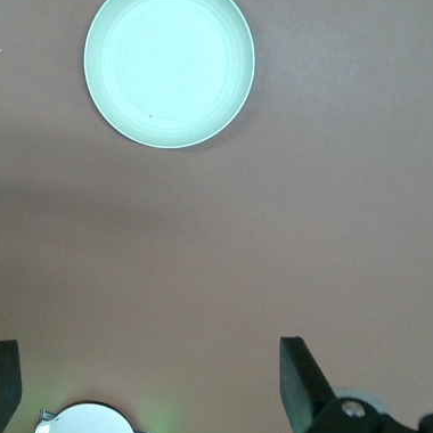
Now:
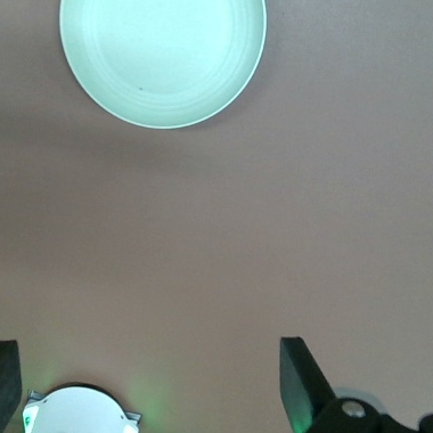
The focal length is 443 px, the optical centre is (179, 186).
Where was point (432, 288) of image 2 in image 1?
[420, 296]
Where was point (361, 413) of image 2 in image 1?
on the gripper
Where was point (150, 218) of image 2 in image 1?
[159, 232]
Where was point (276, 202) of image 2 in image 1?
[271, 215]
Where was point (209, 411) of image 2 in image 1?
[216, 430]
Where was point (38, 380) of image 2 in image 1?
[48, 399]
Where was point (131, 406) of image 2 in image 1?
[141, 425]
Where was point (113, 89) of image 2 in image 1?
[126, 116]
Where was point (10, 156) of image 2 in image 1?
[35, 177]
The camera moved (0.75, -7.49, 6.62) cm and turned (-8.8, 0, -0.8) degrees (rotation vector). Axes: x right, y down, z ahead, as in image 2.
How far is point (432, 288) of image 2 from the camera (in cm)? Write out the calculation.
In image 1: (420, 296)
Lens distortion: small
Without the rotation = (420, 296) rotated by (8.8, 0, 0.8) degrees = (413, 229)
Parallax in y = 229 − 288 = -59 px
Pixels from centre = 229 − 186 = 43 px
Depth = (focal length × move down − pixels from centre × move ahead) ÷ parallax = (443 × (-7.49) − 43 × 6.62) ÷ (-59) = (-3318.07 − 284.66) ÷ (-59) = -3602.73 ÷ (-59) = 61.1 cm
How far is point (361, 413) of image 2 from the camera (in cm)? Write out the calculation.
In image 1: it moves with the camera, so can't triangulate
Estimated depth ≈ 10.1 cm
